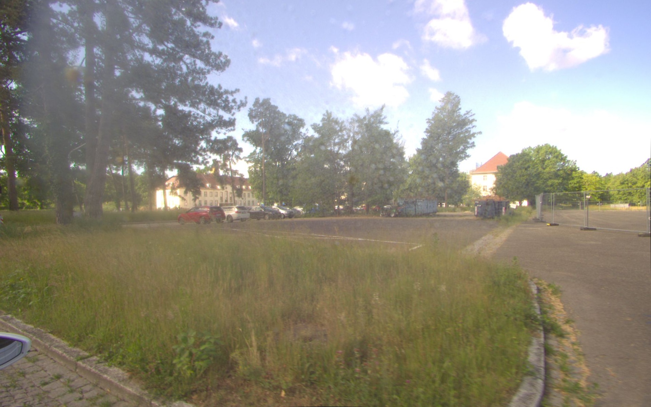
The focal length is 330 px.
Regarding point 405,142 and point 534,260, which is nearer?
point 534,260

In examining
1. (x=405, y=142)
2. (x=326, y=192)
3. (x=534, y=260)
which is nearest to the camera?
(x=534, y=260)

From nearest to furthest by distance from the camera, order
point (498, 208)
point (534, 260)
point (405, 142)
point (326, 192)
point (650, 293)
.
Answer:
point (650, 293) < point (534, 260) < point (498, 208) < point (405, 142) < point (326, 192)

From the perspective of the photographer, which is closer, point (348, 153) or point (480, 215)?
point (480, 215)

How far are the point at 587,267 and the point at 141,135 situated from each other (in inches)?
935

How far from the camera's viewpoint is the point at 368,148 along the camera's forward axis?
31.1 meters

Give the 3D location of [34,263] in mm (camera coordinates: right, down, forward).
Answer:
(-5051, 892, 5775)

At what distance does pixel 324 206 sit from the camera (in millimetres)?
36716

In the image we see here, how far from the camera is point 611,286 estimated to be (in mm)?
6125

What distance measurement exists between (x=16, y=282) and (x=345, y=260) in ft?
18.3

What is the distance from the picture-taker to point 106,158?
55.9 ft

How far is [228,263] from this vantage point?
18.6 feet

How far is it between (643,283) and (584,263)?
2127 millimetres

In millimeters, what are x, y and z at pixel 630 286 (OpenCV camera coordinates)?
(5528, 1343, 6034)

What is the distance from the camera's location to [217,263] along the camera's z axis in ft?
18.4

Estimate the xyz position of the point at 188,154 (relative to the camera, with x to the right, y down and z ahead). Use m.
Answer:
(-8.74, -3.38, 21.21)

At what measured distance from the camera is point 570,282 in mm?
6452

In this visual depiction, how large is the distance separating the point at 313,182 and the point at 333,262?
2749cm

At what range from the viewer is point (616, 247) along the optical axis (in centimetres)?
1103

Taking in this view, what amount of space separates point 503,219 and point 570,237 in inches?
420

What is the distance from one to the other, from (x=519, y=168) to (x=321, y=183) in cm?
5560

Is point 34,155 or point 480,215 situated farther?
point 34,155

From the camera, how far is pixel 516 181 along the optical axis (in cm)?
6609
